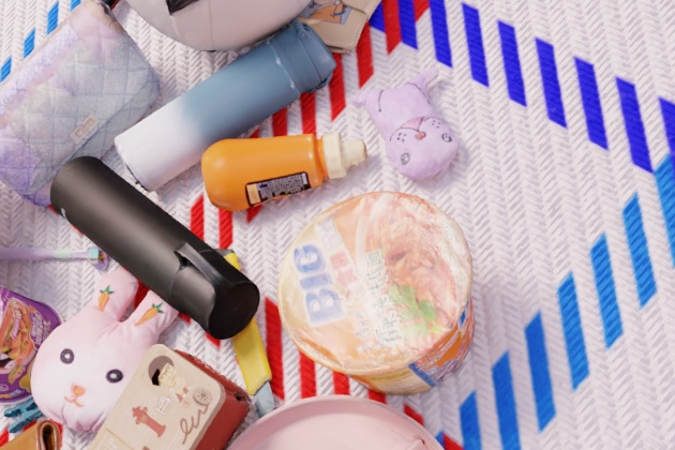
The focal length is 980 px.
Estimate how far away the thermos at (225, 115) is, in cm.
94.0
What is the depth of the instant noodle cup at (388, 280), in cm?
78.4
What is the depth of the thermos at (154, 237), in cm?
89.8
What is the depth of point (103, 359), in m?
0.878
